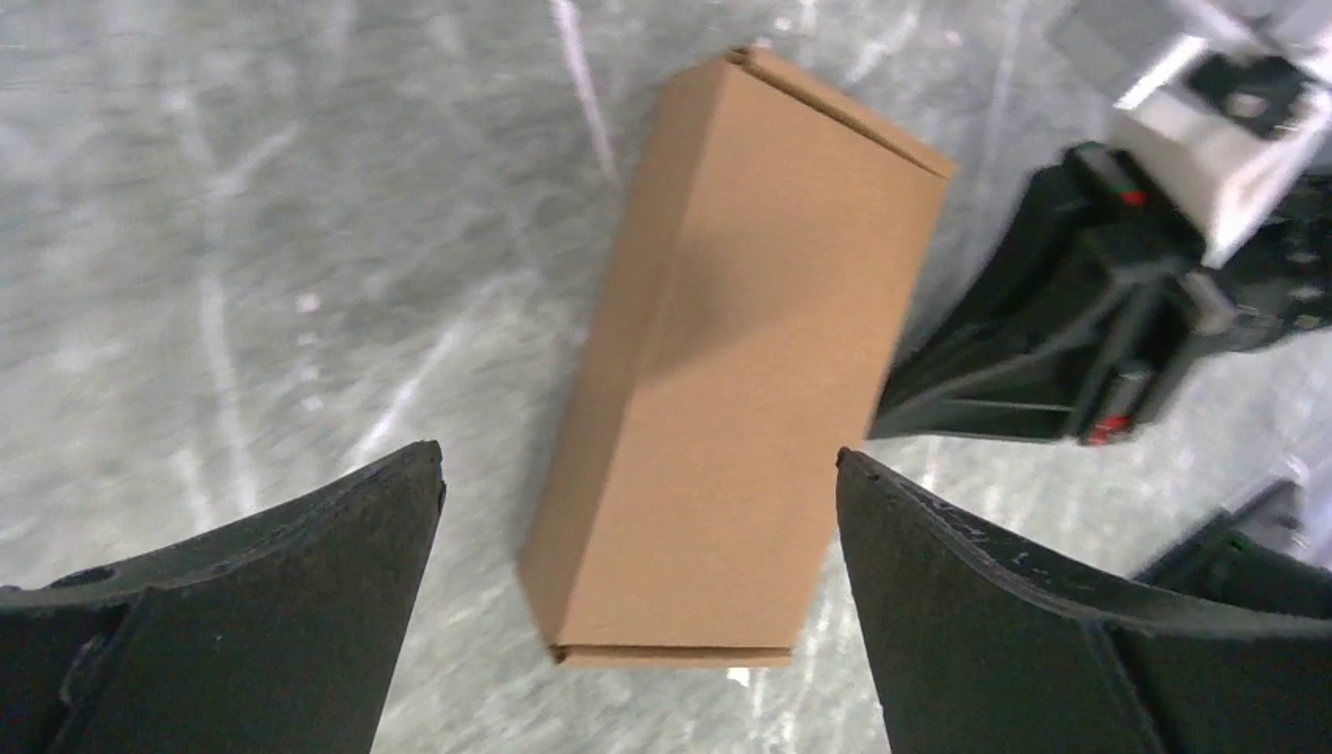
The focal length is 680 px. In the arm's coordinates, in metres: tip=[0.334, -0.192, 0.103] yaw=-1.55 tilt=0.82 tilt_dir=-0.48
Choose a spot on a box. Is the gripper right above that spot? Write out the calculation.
Box: at (789, 189)
Spot straight below the gripper: (523, 385)
Gap right in the picture ≈ 0.065 m
Gap up in the picture ≈ 0.063 m
Picture right, in the arm's axes = (cos(yaw), sin(yaw)) = (cos(-1.55), sin(-1.55)) = (0.021, -1.000)
Picture up, in the arm's axes = (-sin(yaw), cos(yaw)) = (1.000, 0.021)
Move = gap right × picture right + gap up × picture up = 0.065 × (0.021, -1.000) + 0.063 × (1.000, 0.021) = (0.064, -0.064) m
New position = tip + move = (0.334, -0.192) + (0.064, -0.064) = (0.398, -0.256) m
Distance to move = √(0.064² + (-0.064)²) = 0.091 m
Lined up (within 0.02 m)? 0.091 ≥ 0.02, so no
